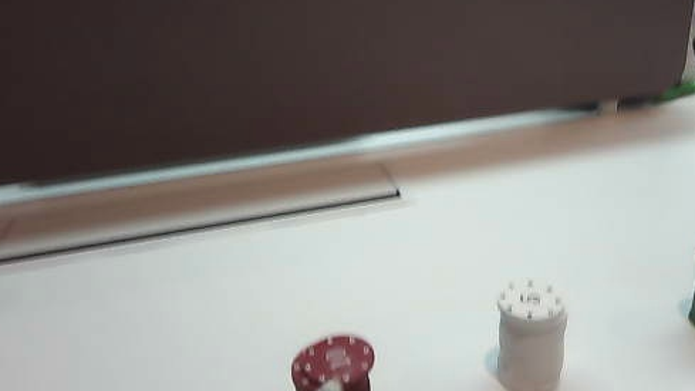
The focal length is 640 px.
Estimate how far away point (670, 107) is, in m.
0.85
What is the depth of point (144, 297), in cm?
50.5
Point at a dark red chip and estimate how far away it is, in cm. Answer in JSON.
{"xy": [340, 356], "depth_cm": 34.7}
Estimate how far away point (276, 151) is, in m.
0.77
